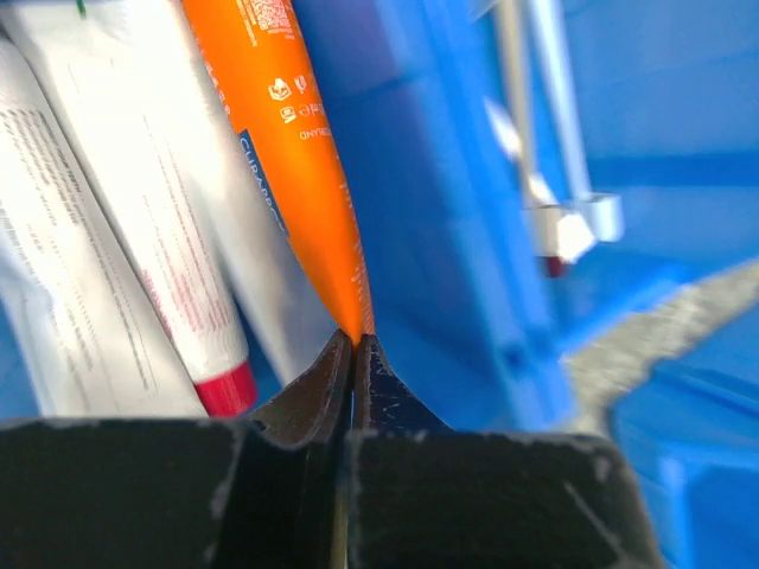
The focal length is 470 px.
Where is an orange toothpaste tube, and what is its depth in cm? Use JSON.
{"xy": [252, 44], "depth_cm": 11.7}
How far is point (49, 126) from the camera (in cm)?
14.4
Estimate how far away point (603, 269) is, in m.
0.259
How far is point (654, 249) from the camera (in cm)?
25.3
